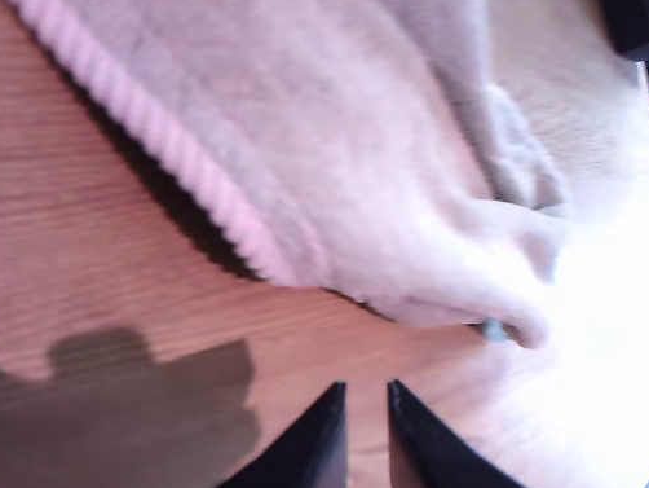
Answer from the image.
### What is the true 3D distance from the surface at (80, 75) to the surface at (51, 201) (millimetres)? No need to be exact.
The distance is about 32 mm.

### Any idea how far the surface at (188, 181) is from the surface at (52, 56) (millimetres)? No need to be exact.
Roughly 46 mm in a straight line.

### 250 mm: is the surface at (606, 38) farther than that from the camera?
Yes

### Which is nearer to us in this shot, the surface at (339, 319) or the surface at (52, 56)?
The surface at (52, 56) is closer.

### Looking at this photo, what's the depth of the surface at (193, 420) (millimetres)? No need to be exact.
Approximately 154 mm.

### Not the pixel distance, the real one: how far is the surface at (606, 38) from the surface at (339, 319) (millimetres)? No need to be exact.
The distance is about 548 mm.

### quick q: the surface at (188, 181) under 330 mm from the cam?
Yes

